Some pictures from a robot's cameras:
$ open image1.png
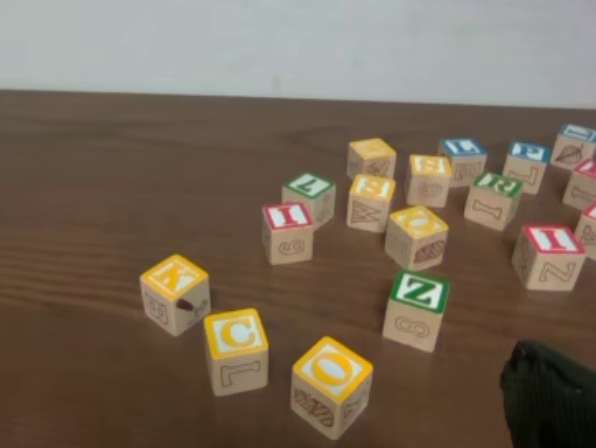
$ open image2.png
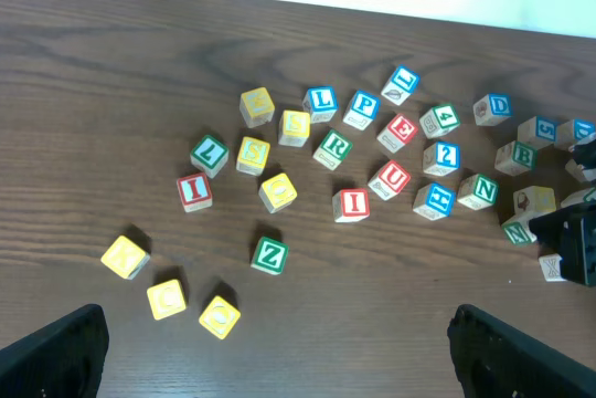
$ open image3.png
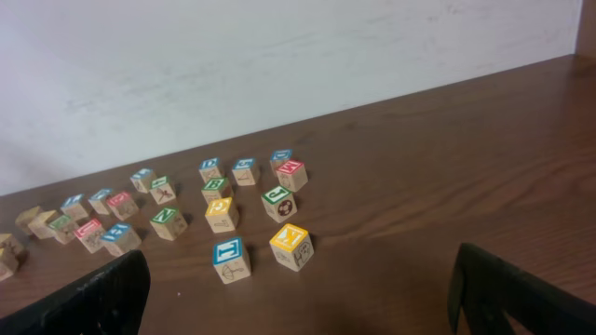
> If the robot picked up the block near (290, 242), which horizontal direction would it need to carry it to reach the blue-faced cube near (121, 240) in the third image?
left
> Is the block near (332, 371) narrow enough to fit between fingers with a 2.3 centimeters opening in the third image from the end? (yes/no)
no
